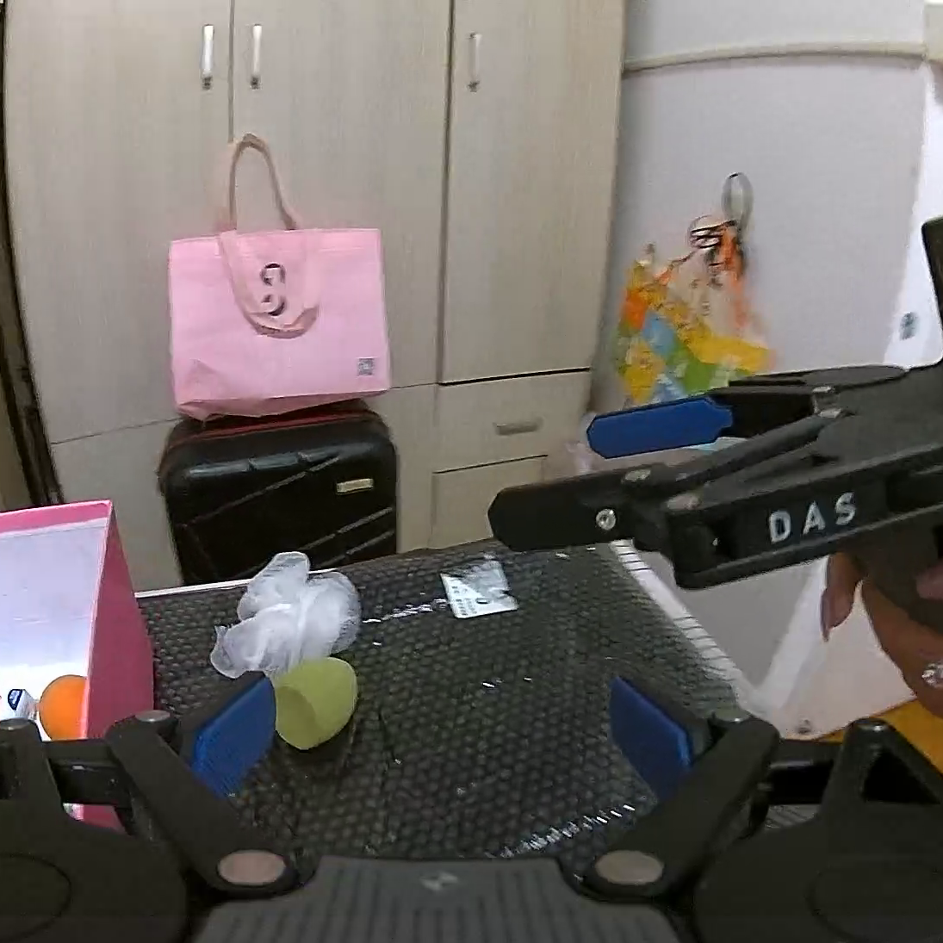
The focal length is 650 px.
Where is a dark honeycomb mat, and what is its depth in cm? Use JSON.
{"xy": [498, 689], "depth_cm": 35.8}
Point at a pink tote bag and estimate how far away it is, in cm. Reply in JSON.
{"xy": [278, 323], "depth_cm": 86.9}
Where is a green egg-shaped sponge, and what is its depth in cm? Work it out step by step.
Pixel: (313, 703)
Edges: (313, 660), (319, 746)
Span in the image = √((319 - 313)² + (746 - 660)²) = 86 px
True span ≈ 4.4 cm
Distance from the camera = focal length · true span / span in the image = 650 · 4.4 / 86 = 33.3 cm
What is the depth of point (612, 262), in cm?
114.6
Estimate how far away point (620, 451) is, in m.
0.240
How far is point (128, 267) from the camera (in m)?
0.838
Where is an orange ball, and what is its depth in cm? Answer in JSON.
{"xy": [64, 700], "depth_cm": 28.2}
